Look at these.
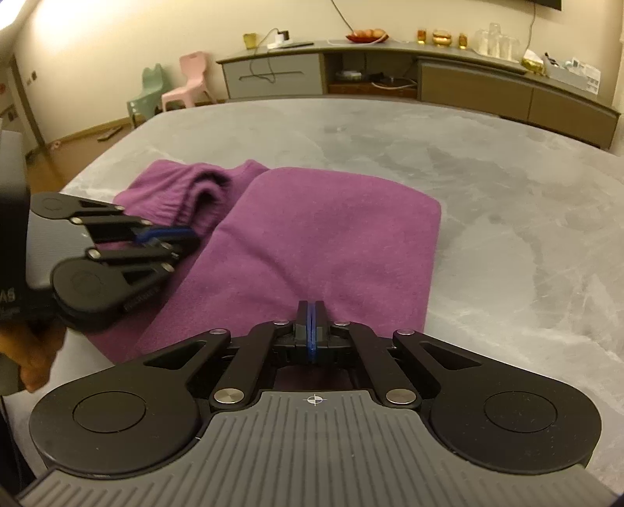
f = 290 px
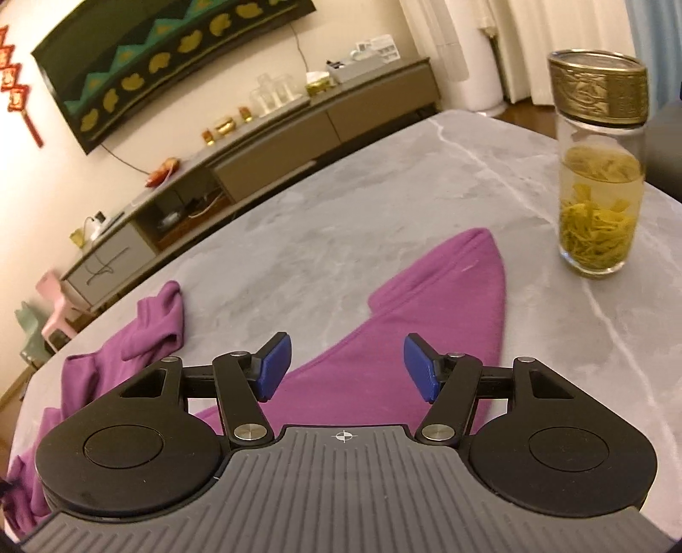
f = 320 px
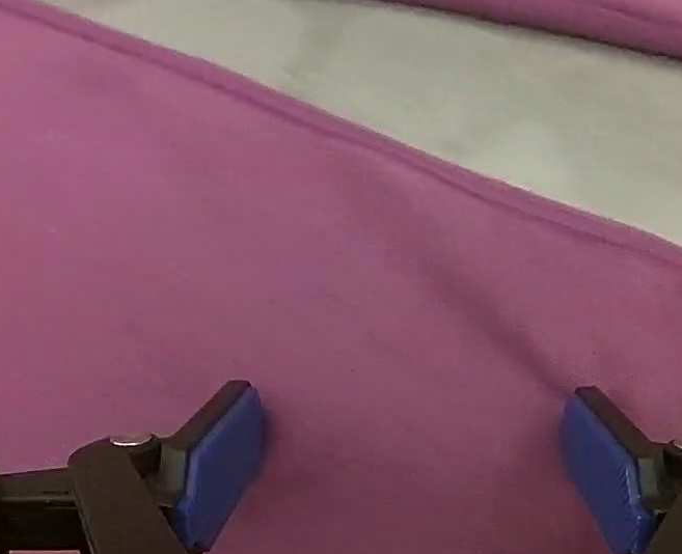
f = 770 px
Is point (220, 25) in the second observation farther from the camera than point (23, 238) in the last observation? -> Yes
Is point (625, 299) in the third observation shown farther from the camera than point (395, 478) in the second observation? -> Yes
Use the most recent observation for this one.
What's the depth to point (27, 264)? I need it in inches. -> 8.1 inches
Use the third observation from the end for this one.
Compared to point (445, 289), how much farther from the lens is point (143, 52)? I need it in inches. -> 62.8 inches
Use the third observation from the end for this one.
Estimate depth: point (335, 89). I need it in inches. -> 56.2 inches
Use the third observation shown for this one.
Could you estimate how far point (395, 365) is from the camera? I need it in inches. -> 7.1 inches
